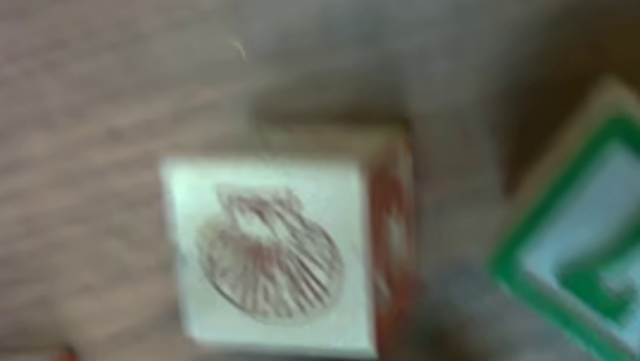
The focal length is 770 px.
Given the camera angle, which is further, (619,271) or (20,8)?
(20,8)

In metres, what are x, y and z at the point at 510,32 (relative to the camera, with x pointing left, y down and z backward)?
(-0.032, -0.025, -0.127)

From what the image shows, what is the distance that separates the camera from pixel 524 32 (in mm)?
126

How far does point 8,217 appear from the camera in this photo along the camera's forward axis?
0.171 meters

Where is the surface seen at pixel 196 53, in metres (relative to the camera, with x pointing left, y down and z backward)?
(0.021, -0.023, -0.148)

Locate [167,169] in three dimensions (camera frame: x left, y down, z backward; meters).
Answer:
(0.022, -0.001, -0.122)

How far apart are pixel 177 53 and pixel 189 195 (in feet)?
0.127

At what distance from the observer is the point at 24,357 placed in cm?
17.5

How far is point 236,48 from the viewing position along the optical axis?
0.145 metres

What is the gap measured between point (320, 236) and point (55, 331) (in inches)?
3.35

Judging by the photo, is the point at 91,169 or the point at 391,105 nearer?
the point at 391,105

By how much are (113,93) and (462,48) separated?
67mm

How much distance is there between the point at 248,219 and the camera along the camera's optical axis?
118 mm

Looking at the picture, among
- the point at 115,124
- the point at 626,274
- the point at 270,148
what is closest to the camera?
the point at 626,274

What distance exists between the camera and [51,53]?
0.158 m

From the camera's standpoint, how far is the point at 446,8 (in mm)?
130

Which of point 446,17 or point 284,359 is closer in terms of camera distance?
point 446,17

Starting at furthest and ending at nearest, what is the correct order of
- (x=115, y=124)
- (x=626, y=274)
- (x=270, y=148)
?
(x=115, y=124) → (x=270, y=148) → (x=626, y=274)

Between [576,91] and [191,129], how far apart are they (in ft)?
0.234

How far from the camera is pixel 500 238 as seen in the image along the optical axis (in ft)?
0.346

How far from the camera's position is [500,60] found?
0.129 m

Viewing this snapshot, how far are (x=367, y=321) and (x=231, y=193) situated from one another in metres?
0.027
